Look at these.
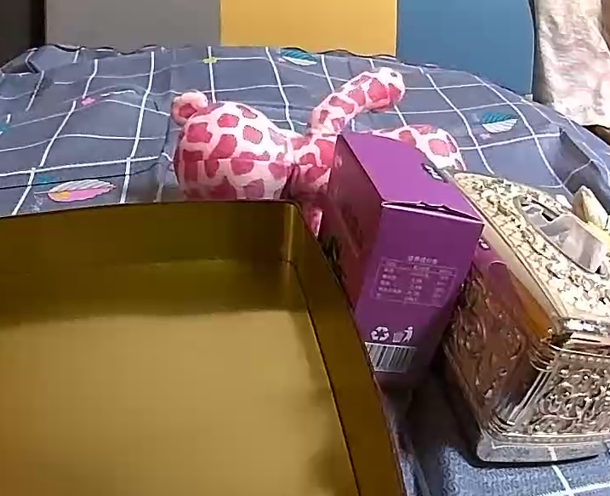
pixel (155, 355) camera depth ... 30 cm
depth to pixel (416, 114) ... 87 cm
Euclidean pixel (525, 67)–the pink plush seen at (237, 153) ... 107 cm
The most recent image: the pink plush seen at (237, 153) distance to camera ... 39 cm
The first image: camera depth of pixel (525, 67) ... 118 cm
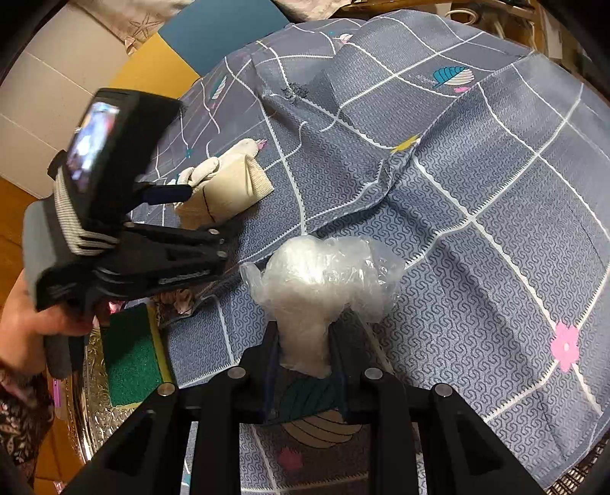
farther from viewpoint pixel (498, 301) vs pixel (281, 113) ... pixel (281, 113)
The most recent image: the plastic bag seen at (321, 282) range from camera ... 12 cm
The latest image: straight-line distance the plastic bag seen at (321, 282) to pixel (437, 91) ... 23 cm
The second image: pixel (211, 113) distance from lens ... 40 cm
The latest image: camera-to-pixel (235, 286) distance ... 19 cm
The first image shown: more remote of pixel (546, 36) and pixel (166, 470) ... pixel (546, 36)
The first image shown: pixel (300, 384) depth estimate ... 30 cm
